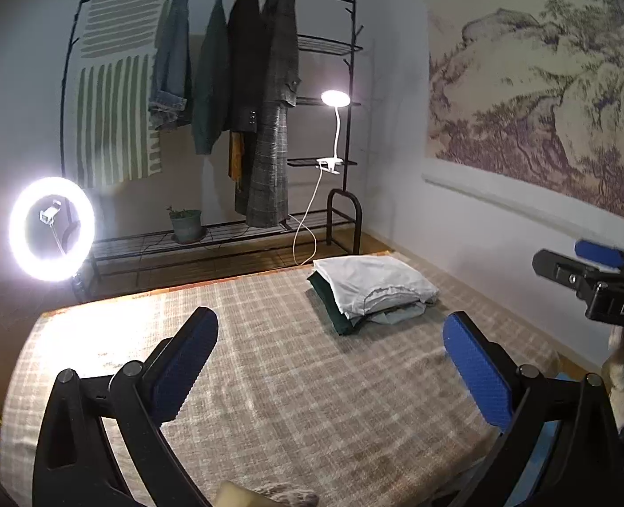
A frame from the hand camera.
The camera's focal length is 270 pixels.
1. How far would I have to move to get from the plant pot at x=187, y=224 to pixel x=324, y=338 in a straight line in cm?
88.8 centimeters.
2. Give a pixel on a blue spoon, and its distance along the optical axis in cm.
Can't see any blue spoon.
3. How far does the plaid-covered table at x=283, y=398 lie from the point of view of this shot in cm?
39.2 centimeters.
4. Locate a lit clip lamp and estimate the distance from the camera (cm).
x=335, y=98, 94.8 centimeters
